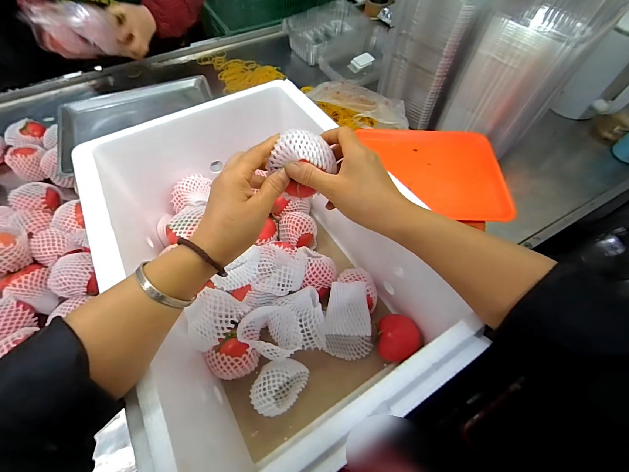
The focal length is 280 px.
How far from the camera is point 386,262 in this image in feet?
1.454

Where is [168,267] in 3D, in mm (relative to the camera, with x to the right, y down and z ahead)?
(-125, 27, 242)

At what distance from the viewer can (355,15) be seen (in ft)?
3.437

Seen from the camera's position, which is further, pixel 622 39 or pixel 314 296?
pixel 622 39

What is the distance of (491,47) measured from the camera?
0.541 m

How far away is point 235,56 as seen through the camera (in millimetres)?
1032

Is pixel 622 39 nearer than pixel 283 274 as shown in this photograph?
No

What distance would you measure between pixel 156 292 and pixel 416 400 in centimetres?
23.2

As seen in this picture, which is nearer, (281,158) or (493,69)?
(281,158)

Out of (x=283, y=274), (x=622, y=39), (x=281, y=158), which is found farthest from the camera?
(x=622, y=39)

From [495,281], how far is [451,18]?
1.933ft

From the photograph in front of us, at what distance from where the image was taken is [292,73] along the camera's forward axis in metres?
1.061

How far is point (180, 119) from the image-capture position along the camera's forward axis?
470 millimetres

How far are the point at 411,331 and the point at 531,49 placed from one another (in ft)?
1.748

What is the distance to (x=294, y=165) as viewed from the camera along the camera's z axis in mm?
284

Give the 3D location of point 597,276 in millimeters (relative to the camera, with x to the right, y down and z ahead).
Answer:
(847, 122, 848)

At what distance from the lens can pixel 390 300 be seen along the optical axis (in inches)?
19.12

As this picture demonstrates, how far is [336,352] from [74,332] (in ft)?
1.144

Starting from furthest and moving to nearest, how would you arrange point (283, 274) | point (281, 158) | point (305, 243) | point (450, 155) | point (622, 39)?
point (622, 39) → point (450, 155) → point (305, 243) → point (283, 274) → point (281, 158)

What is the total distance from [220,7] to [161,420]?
1.714 m

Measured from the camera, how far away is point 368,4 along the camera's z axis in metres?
1.181

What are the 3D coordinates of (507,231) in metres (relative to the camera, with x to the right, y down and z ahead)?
(0.462, -0.011, 0.677)

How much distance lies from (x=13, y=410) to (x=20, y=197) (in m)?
0.641
